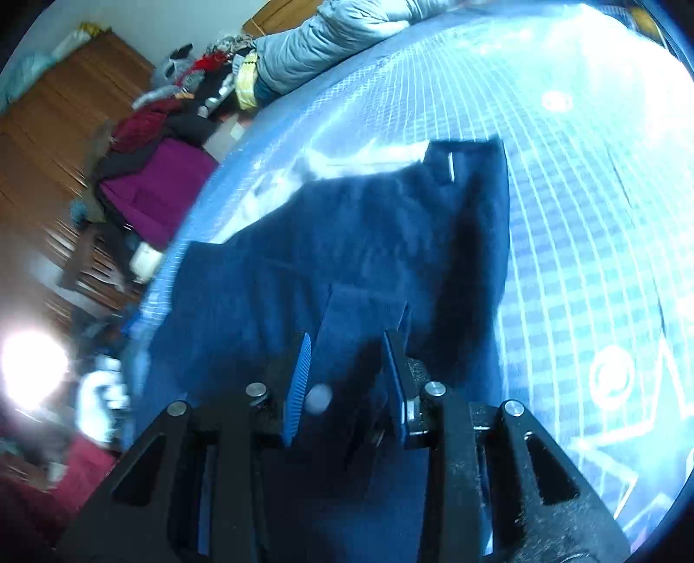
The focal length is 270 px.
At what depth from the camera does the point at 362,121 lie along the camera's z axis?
34.9cm

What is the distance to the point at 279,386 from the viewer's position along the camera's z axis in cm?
7.5

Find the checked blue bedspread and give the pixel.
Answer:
(585, 216)

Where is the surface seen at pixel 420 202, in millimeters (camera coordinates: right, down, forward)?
(52, -49, 171)

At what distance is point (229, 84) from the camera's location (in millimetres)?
1024

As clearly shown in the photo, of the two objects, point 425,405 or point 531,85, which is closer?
point 425,405

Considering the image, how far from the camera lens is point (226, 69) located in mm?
1036

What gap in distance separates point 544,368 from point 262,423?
124 mm

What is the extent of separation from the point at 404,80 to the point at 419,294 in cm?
40.9

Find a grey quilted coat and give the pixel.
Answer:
[329, 39]

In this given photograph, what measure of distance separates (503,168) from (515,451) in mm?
178

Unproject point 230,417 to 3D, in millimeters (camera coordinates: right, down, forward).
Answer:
(-31, 40, 61)

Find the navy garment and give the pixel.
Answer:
(347,225)

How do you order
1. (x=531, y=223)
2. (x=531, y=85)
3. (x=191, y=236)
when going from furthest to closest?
(x=191, y=236) > (x=531, y=85) > (x=531, y=223)

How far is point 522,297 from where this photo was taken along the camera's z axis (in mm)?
120

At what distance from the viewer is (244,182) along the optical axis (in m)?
0.52

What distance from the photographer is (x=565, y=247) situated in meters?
0.11

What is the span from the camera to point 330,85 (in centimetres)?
61.0

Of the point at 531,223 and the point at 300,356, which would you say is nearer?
the point at 300,356

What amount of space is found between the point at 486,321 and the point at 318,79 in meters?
0.99
